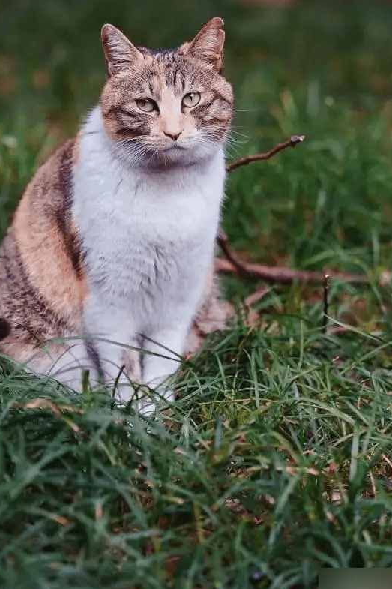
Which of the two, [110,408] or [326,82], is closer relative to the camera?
[110,408]

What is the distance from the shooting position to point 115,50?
2743 mm

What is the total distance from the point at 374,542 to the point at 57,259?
126 cm

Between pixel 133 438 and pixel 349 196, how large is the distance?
6.24 ft

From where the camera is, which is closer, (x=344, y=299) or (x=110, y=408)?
(x=110, y=408)

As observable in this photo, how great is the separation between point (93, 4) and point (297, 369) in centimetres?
467

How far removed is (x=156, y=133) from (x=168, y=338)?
64cm

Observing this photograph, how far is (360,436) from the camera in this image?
8.29ft

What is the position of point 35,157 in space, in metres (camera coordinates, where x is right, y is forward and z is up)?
(-0.72, 4.11, 0.61)

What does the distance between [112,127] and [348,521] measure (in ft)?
4.27

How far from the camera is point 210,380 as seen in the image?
275 centimetres

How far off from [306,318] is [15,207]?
1.41 meters

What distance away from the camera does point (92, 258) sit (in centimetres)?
267

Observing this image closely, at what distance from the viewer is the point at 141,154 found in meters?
2.63

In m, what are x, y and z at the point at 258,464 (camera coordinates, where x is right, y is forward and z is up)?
(0.16, 2.39, -0.44)

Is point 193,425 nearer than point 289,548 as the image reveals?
No

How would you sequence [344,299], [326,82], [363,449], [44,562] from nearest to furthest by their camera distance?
[44,562]
[363,449]
[344,299]
[326,82]

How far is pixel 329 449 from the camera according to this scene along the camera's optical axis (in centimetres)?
247

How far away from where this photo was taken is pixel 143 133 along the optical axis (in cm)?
264

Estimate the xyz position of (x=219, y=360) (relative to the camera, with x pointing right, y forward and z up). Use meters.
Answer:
(0.07, 2.83, -0.20)

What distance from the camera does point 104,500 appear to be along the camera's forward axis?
2092 millimetres

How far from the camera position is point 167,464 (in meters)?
2.27

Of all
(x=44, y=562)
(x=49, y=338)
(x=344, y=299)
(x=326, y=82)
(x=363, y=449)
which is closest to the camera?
(x=44, y=562)
